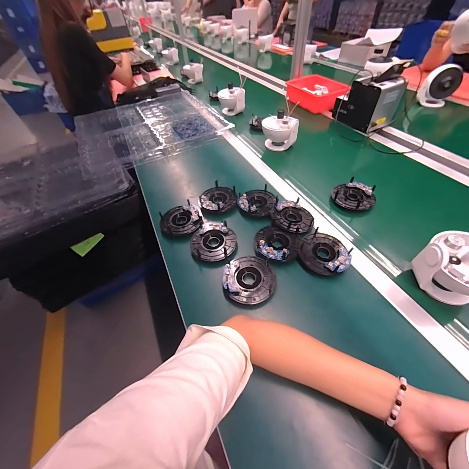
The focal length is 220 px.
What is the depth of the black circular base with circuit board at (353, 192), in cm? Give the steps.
Edges: (331, 196), (375, 196)
Physical size ≈ 11.4 cm
Size in pixels = 375 - 331 = 44 px
Distance = focal length · physical size / size in pixels = 220 · 11.4 / 44 = 57.0 cm
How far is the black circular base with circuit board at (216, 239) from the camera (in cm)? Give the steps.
Edges: (190, 242), (237, 242)
Physical size ≈ 10.6 cm
Size in pixels = 237 - 190 = 47 px
Distance = focal length · physical size / size in pixels = 220 · 10.6 / 47 = 49.6 cm
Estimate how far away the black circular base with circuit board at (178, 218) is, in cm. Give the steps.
Edges: (161, 230), (201, 211)
Physical size ≈ 10.9 cm
Size in pixels = √((201 - 161)² + (230 - 211)²) = 44 px
Distance = focal length · physical size / size in pixels = 220 · 10.9 / 44 = 54.5 cm
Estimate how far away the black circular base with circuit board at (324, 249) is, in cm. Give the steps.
Edges: (301, 239), (349, 266)
Physical size ≈ 11.4 cm
Size in pixels = √((349 - 301)² + (266 - 239)²) = 55 px
Distance = focal length · physical size / size in pixels = 220 · 11.4 / 55 = 45.6 cm
